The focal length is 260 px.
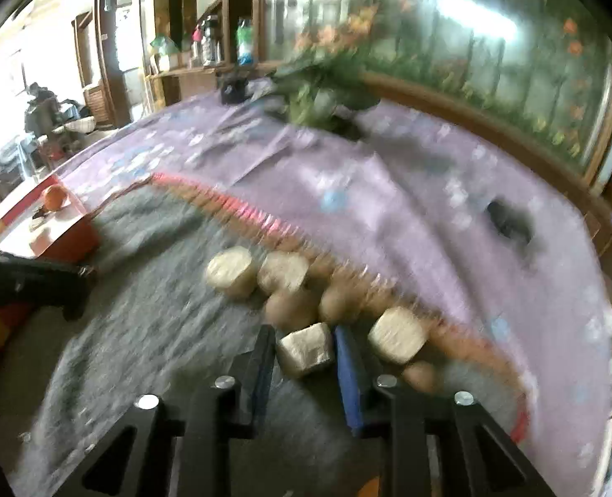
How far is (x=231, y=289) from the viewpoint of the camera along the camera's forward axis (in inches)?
5.20

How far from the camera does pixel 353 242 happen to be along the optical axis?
17.5 centimetres

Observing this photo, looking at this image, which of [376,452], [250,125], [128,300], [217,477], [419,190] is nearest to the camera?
[217,477]

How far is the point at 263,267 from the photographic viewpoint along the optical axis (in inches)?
5.51

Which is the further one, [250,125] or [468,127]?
[468,127]

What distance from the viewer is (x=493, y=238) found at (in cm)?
20.1

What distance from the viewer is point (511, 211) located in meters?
0.196

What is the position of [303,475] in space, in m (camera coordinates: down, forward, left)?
(0.100, 0.081, 0.000)

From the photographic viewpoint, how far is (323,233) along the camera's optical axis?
0.179 m

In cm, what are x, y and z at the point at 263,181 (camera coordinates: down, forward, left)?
(-6.2, 23.1, 3.9)

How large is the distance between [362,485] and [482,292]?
0.154 metres

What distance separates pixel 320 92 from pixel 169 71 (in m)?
1.863

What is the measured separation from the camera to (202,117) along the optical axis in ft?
1.269

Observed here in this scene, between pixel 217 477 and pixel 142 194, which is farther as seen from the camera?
pixel 142 194

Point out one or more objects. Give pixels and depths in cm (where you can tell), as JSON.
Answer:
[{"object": "pale cube-shaped chunk", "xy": [306, 349], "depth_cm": 10.2}, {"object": "orange", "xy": [366, 495]}]

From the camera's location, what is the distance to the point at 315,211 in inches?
7.87

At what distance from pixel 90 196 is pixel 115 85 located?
372.3 centimetres

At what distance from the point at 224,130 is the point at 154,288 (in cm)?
27.1
